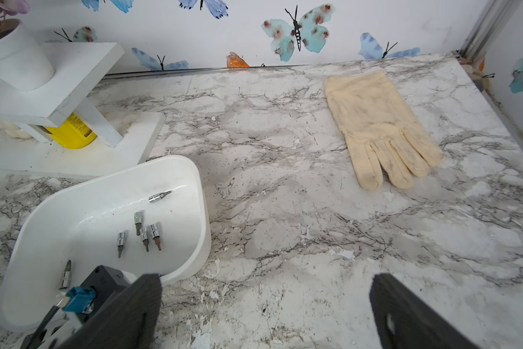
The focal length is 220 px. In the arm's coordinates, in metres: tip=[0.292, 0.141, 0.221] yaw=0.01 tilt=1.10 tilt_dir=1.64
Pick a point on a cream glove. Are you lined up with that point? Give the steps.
Cream glove: at (388, 140)
Spot straight below the gripper: (281, 321)
Error right in the image: about 0.187 m
Error up in the image: about 0.230 m
Image right, in the arm's axes = (cos(yaw), sin(yaw)) = (cos(0.01), sin(0.01)) = (1.000, 0.010)
Image up, in the arm's axes = (-sin(yaw), cos(yaw)) = (-0.010, 1.000)
Move = error right * image right + error up * image up = 0.187 * (1.000, 0.010) + 0.230 * (-0.010, 1.000) = (0.185, 0.232) m
New position = tip + move = (0.292, 0.141) + (0.185, 0.232) = (0.477, 0.373) m
Distance to move = sqrt(0.185^2 + 0.232^2) = 0.297 m
Lined up (within 0.02 m)? 0.297 >= 0.02, so no
